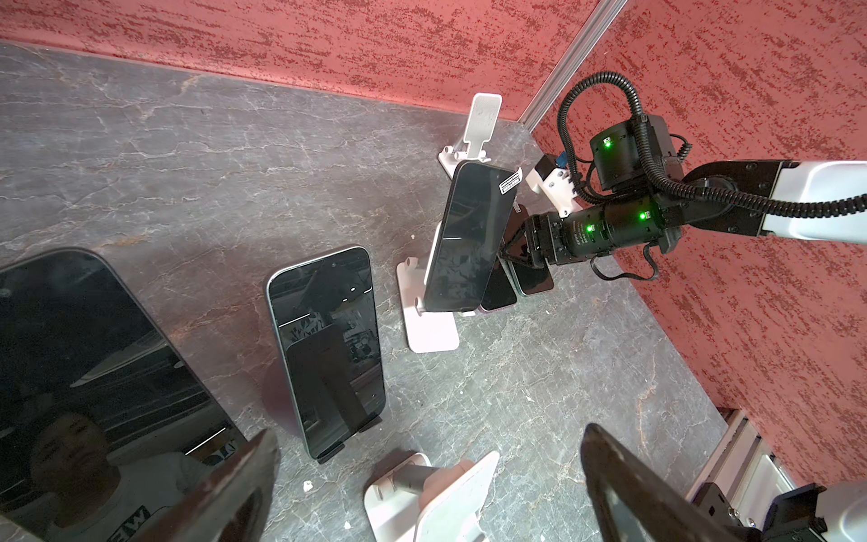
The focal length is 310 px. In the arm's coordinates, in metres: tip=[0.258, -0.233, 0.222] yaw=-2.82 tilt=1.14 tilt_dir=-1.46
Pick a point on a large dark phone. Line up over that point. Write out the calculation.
Large dark phone: at (94, 375)
Where the gripper would land: (323, 481)
Error right in the image ~ -0.122 m
Error up in the image ~ 0.027 m
Image right, in the arm's axes = (cos(yaw), sin(yaw)) = (cos(-2.82), sin(-2.82)) = (-0.949, -0.316)
Image up, in the arm's axes = (-sin(yaw), cos(yaw)) = (0.316, -0.949)
Move = error right * image right + error up * image up = -0.122 * (-0.949, -0.316) + 0.027 * (0.316, -0.949) = (0.124, 0.013) m
New position = tip + move = (0.258, -0.233) + (0.124, 0.013) = (0.382, -0.220) m
Length of the move = sqrt(0.124**2 + 0.013**2) = 0.125 m
Lined up to begin with (within 0.02 m)? 0.125 >= 0.02, so no
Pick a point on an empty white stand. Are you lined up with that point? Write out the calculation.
Empty white stand: at (431, 497)
Where the gripper would land: (323, 481)
Error right in the image ~ 0.046 m
Error up in the image ~ -0.012 m
Image right, in the arm's axes = (cos(yaw), sin(yaw)) = (cos(-2.82), sin(-2.82)) = (-0.949, -0.316)
Image up, in the arm's axes = (-sin(yaw), cos(yaw)) = (0.316, -0.949)
Move = error right * image right + error up * image up = 0.046 * (-0.949, -0.316) + (-0.012) * (0.316, -0.949) = (-0.047, -0.003) m
New position = tip + move = (0.258, -0.233) + (-0.047, -0.003) = (0.211, -0.236) m
Length of the move = sqrt((-0.047)**2 + (-0.003)**2) = 0.047 m
Lined up (within 0.02 m)? 0.047 >= 0.02, so no
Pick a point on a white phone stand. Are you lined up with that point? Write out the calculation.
White phone stand: at (429, 329)
Where the gripper would land: (323, 481)
Error right in the image ~ 0.092 m
Error up in the image ~ 0.142 m
Image right, in the arm's axes = (cos(yaw), sin(yaw)) = (cos(-2.82), sin(-2.82)) = (-0.949, -0.316)
Image up, in the arm's axes = (-sin(yaw), cos(yaw)) = (0.316, -0.949)
Move = error right * image right + error up * image up = 0.092 * (-0.949, -0.316) + 0.142 * (0.316, -0.949) = (-0.042, -0.164) m
New position = tip + move = (0.258, -0.233) + (-0.042, -0.164) = (0.216, -0.397) m
Length of the move = sqrt((-0.042)**2 + (-0.164)**2) = 0.169 m
Lined up (within 0.02 m)? 0.169 >= 0.02, so no
